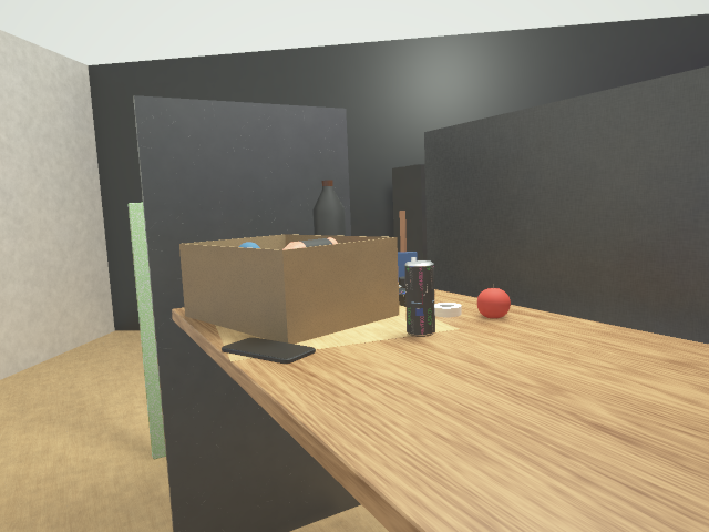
Question: Estimate the distance that separates pixel x=212, y=411 and the can at x=420, y=298.
A: 86.8 inches
B: 39.5 inches
Answer: B

Question: Estimate the camera's range to the phone at x=268, y=350.
A: 66.1 inches
B: 33.3 inches
Answer: B

Question: The can at x=420, y=298 is how far from the camera?
A: 21.1 inches
B: 35.9 inches
Answer: B

